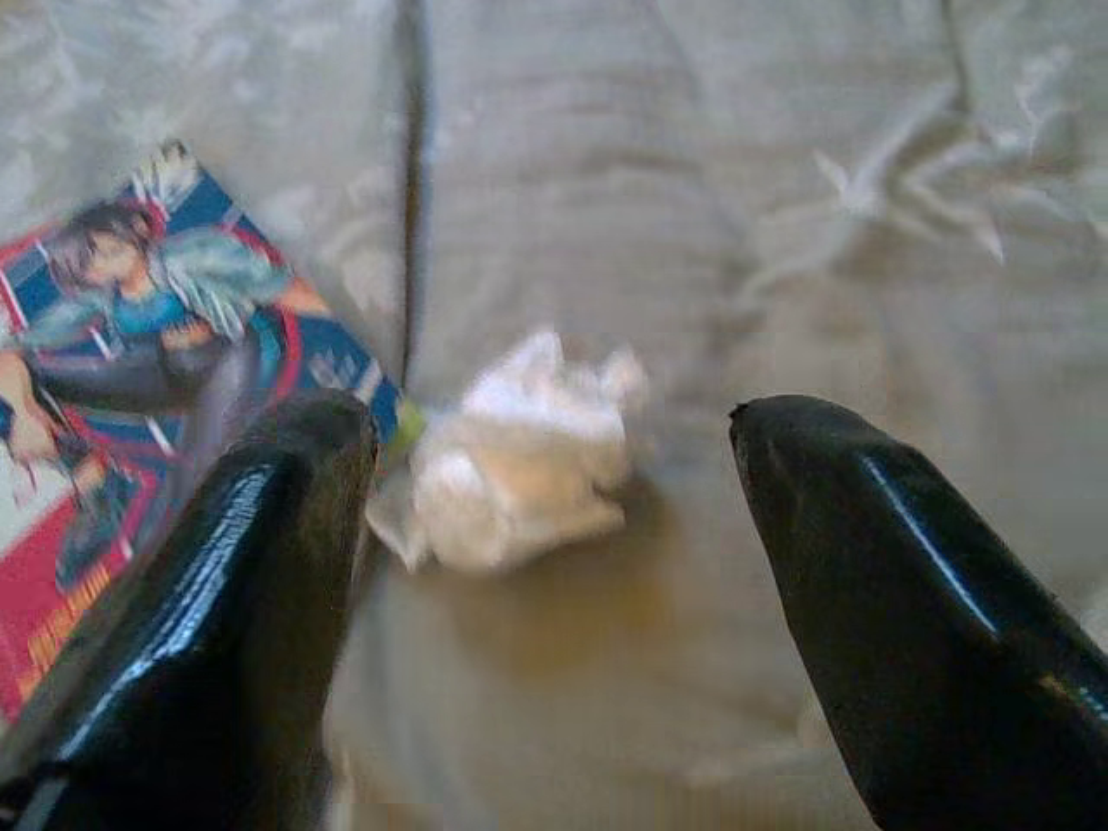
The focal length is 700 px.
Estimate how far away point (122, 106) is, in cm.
36.5
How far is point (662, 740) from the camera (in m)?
0.192
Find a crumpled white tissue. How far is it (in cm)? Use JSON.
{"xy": [520, 452], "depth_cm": 19.8}
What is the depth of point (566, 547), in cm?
21.5
